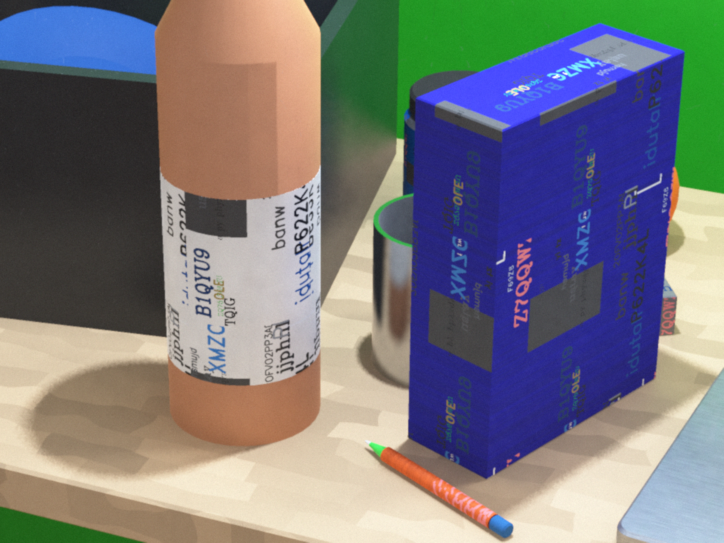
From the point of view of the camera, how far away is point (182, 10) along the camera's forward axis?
1.055 meters

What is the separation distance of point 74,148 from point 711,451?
41.3 centimetres

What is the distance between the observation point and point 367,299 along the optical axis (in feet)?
4.284

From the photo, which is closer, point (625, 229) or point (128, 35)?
point (625, 229)

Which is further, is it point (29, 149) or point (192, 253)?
point (29, 149)

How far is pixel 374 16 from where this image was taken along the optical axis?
1.364 meters

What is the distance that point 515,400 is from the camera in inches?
44.01

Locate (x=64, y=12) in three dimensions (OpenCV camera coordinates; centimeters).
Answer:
(-20.1, -17.5, 137.4)

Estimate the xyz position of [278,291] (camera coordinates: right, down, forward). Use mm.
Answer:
(-46, 11, 1112)

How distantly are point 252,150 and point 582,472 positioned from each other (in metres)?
0.260

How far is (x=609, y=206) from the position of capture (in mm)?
1121

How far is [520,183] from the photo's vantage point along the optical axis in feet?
3.451

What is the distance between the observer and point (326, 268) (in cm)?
130.0

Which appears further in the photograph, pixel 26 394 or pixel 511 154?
pixel 26 394

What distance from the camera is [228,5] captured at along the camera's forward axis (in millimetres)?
1043

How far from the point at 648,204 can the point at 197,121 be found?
26.5cm

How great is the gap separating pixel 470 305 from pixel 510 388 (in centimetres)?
5.6
